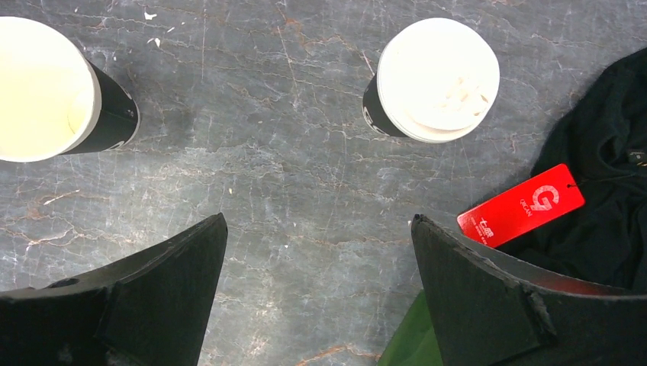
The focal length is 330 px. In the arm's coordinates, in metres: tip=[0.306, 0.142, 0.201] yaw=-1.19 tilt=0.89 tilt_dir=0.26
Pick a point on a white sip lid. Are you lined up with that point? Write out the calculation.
White sip lid: pixel (436, 78)
Where the gripper would land, going straight down: (294, 198)
Gap right in the image ~ 0.093 m
Gap up in the image ~ 0.090 m
Image right, in the arm's axes = (cos(yaw), sin(yaw)) = (cos(-1.19), sin(-1.19)) = (0.372, -0.928)
Image up, in the arm's axes = (-sin(yaw), cos(yaw)) = (0.928, 0.372)
Move = gap right * image right + gap up * image up = 0.093 * (0.372, -0.928) + 0.090 * (0.928, 0.372) = (0.118, -0.053) m
Target = tip + move = (0.306, 0.142) + (0.118, -0.053) = (0.424, 0.089) m
Length of the move = sqrt(0.118**2 + (-0.053)**2) = 0.129 m
Lined up (within 0.02 m)? 0.129 >= 0.02, so no
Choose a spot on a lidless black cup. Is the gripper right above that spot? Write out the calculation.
Lidless black cup: pixel (47, 89)
Where the gripper would land, going straight down: (294, 198)
Gap right in the image ~ -0.198 m
Gap up in the image ~ 0.091 m
Image right, in the arm's axes = (cos(yaw), sin(yaw)) = (cos(-1.19), sin(-1.19)) = (0.372, -0.928)
Image up, in the arm's axes = (-sin(yaw), cos(yaw)) = (0.928, 0.372)
Move = gap right * image right + gap up * image up = -0.198 * (0.372, -0.928) + 0.091 * (0.928, 0.372) = (0.011, 0.218) m
Target = tip + move = (0.306, 0.142) + (0.011, 0.218) = (0.317, 0.360) m
Length of the move = sqrt(0.011**2 + 0.218**2) = 0.218 m
Lined up (within 0.02 m)? 0.218 >= 0.02, so no
